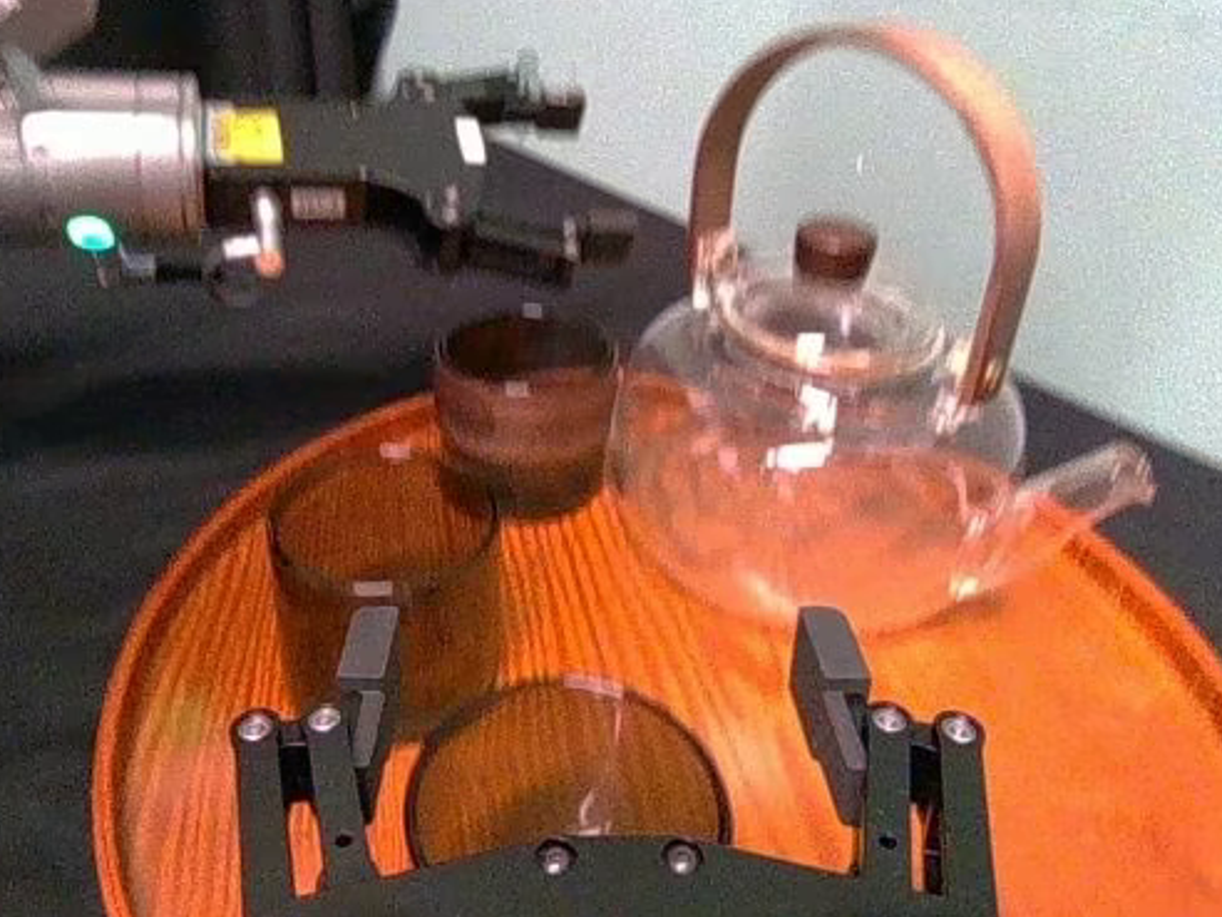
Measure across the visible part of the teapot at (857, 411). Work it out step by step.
True span ≈ 19.3 cm
Edge pixels: (736, 76), (932, 616)
Span in the image = √((932 − 736)² + (616 − 76)²) = 574 px
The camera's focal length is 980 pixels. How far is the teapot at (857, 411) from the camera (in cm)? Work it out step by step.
Depth = focal length × true span ÷ span in the image = 980 × 19.3 ÷ 574 = 33.0 cm
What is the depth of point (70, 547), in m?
0.35
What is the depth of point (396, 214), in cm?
34.6
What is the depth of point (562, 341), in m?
0.40
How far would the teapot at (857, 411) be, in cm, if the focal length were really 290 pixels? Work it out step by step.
Depth = focal length × true span ÷ span in the image = 290 × 19.3 ÷ 574 = 9.8 cm
